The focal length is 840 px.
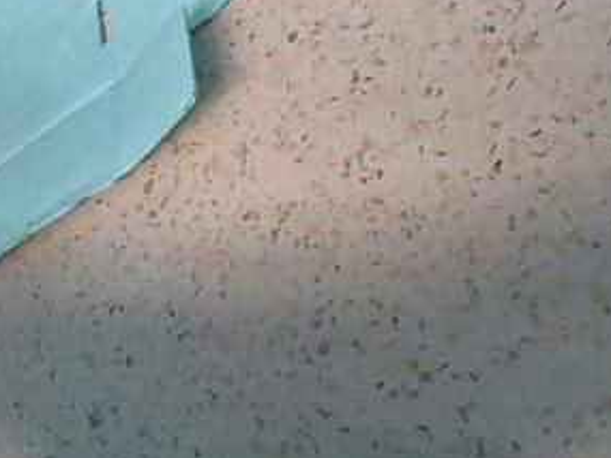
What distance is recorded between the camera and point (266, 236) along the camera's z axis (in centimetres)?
21.4

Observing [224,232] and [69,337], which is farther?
[69,337]

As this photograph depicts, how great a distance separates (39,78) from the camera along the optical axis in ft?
0.940

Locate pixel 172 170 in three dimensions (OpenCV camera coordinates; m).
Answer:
(-0.038, -0.016, 0.240)

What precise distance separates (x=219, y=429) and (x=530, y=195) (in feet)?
0.308

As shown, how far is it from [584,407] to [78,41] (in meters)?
0.199

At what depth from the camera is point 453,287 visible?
7.17 inches

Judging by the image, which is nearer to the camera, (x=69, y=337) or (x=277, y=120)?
(x=277, y=120)

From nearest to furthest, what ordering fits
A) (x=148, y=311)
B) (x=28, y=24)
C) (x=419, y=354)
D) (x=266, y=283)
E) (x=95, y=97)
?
1. (x=419, y=354)
2. (x=266, y=283)
3. (x=148, y=311)
4. (x=95, y=97)
5. (x=28, y=24)

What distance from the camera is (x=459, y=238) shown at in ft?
0.604

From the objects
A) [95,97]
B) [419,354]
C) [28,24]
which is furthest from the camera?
[28,24]

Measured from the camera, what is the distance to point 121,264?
0.243m

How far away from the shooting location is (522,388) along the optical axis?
0.550 feet

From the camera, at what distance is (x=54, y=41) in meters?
0.287

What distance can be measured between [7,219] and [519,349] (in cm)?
17.9

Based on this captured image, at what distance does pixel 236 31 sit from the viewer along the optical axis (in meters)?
0.239

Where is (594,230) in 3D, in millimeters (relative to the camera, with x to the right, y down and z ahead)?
(57, 1, 168)

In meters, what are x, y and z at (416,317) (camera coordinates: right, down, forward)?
(0.024, 0.020, 0.185)

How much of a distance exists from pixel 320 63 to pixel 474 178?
0.056 meters

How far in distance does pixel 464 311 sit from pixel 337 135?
57mm

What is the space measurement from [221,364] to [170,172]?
0.060 meters

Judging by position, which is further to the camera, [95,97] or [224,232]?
[95,97]

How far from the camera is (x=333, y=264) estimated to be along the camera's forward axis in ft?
0.660
